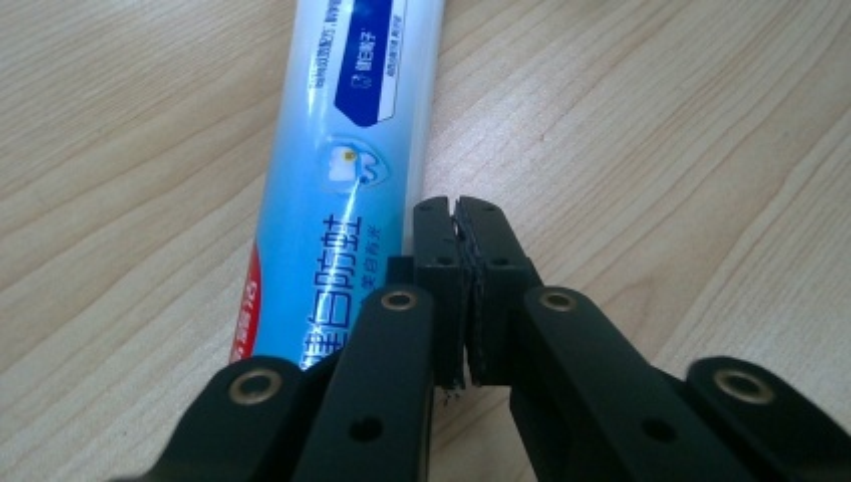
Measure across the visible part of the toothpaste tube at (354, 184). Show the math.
True span ≈ 3.7 cm
Edge pixels: (270, 168), (418, 196)
Span in pixels = √((418 - 270)² + (196 - 168)²) = 151 px
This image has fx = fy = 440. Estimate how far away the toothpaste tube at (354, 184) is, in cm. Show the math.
Depth = focal length × true span / span in pixels = 440 × 3.7 / 151 = 10.8 cm
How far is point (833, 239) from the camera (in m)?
0.139
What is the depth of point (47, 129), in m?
0.133
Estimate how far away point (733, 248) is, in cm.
13.5
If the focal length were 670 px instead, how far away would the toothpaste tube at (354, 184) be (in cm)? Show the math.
Depth = focal length × true span / span in pixels = 670 × 3.7 / 151 = 16.4 cm
